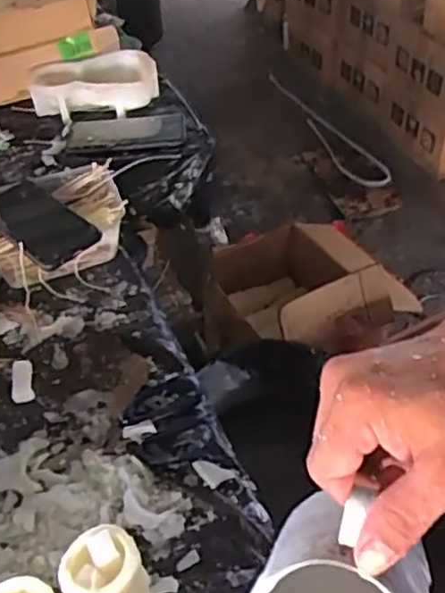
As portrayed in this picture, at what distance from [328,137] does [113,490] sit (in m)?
1.73

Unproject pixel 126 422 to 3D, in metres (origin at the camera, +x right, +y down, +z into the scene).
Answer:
(-0.089, 0.116, 0.648)

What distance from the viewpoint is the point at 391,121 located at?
210.3 cm

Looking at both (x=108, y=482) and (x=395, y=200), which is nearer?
(x=108, y=482)

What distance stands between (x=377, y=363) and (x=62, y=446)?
379 millimetres

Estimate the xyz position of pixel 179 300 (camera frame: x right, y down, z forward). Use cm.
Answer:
(-8.3, 0.6, 131.2)

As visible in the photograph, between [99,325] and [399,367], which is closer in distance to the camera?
[399,367]

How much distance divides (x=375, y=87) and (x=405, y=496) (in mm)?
2003

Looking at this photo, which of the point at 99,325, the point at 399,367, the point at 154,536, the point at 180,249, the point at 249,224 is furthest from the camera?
the point at 249,224

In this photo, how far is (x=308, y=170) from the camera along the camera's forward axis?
200.8 centimetres

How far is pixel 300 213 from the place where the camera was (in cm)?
187.4

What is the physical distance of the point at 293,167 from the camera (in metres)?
2.02

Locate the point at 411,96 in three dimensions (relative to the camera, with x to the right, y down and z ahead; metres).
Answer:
(0.529, -0.560, 1.901)

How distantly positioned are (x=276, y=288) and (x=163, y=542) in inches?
41.90

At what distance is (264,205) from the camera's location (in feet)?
6.10

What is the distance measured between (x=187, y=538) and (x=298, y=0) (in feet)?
6.94

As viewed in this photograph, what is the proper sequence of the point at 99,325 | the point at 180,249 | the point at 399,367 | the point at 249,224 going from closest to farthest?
the point at 399,367
the point at 99,325
the point at 180,249
the point at 249,224

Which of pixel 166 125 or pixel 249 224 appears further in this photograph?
pixel 249 224

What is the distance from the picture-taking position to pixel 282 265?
158.8 centimetres

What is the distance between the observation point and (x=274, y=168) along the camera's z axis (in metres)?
2.00

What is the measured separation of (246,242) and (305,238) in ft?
0.50

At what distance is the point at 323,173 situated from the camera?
1.99 meters

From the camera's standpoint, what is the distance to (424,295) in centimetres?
169.6
